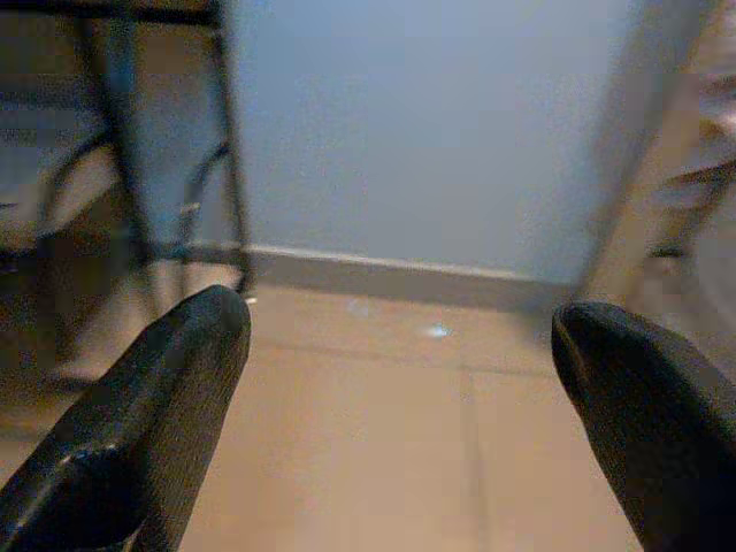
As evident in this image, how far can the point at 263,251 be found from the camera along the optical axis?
3.269 ft

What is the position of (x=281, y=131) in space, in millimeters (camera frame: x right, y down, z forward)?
(-157, -251, 843)

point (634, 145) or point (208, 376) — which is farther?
point (634, 145)

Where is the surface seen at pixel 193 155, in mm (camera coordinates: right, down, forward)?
(-326, -215, 870)

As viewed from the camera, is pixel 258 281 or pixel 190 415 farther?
pixel 258 281

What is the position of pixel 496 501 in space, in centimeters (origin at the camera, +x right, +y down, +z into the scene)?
(19.0, 34.4, 69.0)

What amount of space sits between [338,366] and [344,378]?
29 millimetres

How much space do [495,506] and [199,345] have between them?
0.731 metres

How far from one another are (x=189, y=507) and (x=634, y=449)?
7.1 cm

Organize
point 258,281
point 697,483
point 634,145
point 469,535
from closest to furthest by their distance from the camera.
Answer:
point 697,483, point 469,535, point 634,145, point 258,281

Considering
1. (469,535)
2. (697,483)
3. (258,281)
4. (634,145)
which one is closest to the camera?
(697,483)

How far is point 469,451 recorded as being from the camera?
2.452 ft

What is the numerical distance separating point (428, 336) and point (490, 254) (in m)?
0.207

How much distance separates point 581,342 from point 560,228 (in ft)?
2.848

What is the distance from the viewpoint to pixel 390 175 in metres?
0.865

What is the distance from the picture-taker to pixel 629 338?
0.246ft

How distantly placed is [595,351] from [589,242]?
90.2 centimetres

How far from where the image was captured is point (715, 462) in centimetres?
5.8

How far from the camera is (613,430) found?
3.08 inches

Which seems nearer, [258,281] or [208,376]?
[208,376]

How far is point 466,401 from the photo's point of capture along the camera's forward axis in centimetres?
80.3

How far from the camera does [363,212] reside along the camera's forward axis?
91.5 cm

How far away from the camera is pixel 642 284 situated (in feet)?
2.555
